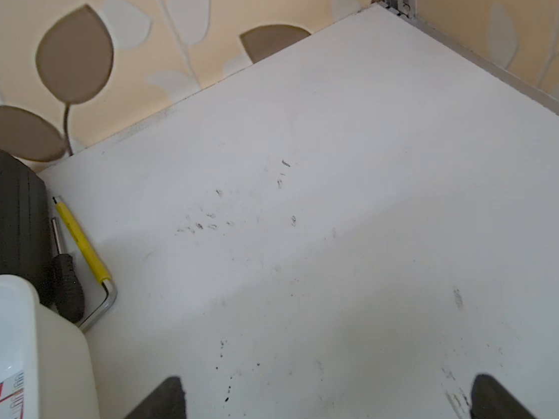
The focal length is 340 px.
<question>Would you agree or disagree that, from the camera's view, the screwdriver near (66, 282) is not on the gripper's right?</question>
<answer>agree</answer>
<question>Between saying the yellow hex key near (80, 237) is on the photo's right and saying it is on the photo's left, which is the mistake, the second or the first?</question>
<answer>the first</answer>
